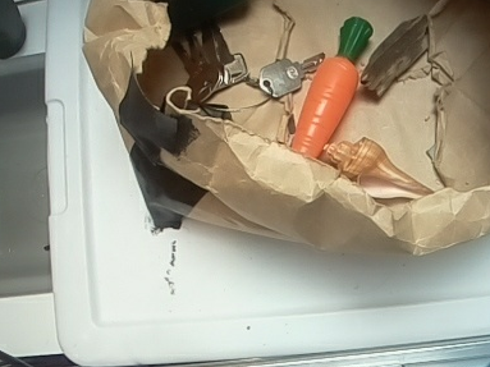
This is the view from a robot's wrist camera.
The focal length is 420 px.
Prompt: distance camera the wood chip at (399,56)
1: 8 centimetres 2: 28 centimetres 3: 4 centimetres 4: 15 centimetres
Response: 2

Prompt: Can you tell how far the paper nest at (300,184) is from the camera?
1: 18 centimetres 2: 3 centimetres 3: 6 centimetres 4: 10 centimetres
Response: 1

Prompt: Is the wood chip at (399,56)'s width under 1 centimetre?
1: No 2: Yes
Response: 1

